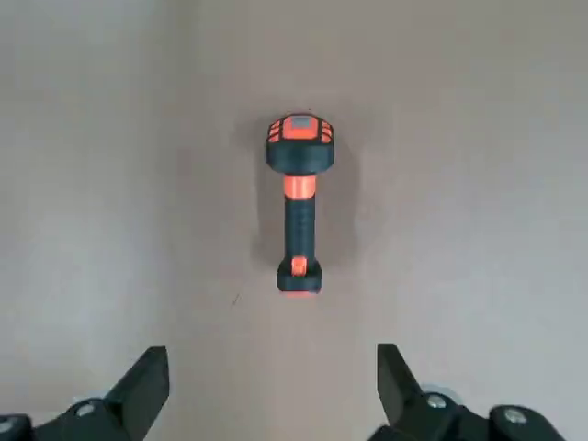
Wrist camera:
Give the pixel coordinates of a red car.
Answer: Not found
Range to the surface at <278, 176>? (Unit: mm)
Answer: 418 mm
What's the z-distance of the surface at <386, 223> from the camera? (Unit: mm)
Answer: 421 mm
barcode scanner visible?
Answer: Yes
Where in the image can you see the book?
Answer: No book visible
